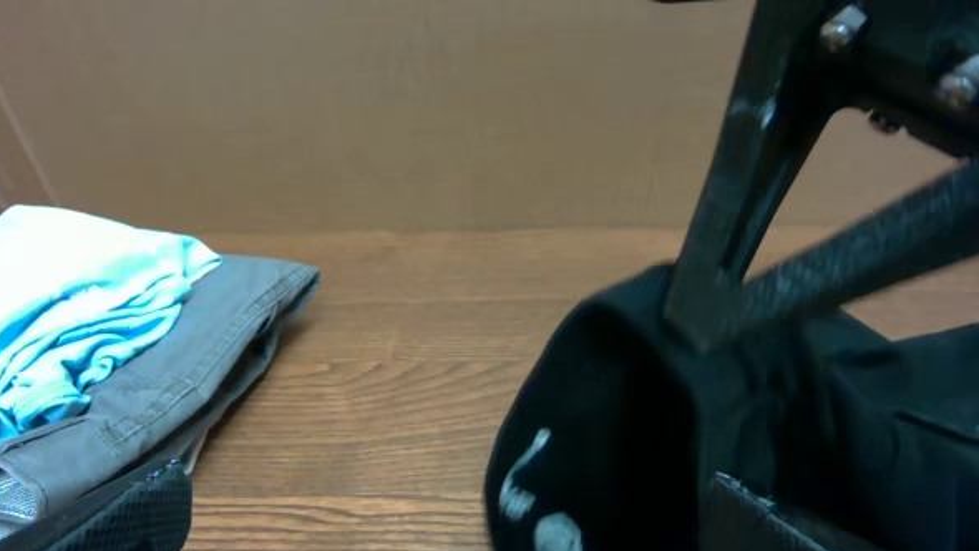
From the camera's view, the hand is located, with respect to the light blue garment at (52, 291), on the right.
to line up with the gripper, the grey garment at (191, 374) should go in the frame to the right.
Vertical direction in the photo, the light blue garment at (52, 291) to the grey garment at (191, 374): down.
